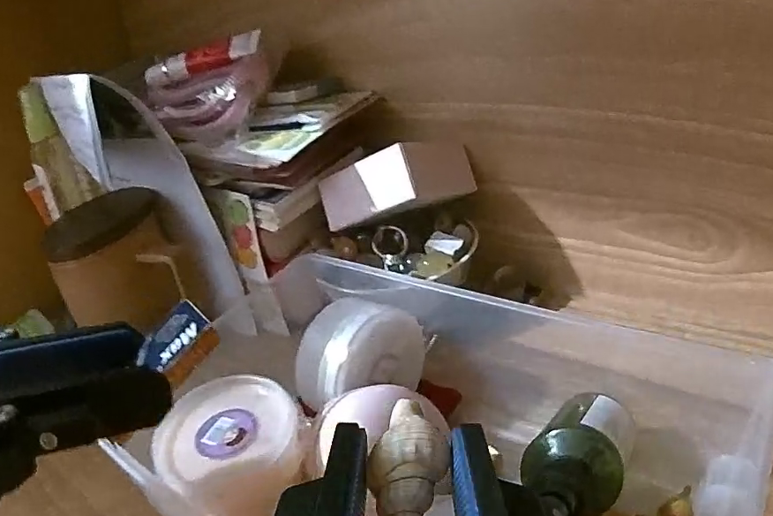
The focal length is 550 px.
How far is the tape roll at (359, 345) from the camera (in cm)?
27.3
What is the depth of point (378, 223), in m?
0.34
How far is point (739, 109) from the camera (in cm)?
23.9
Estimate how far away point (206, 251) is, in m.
0.36
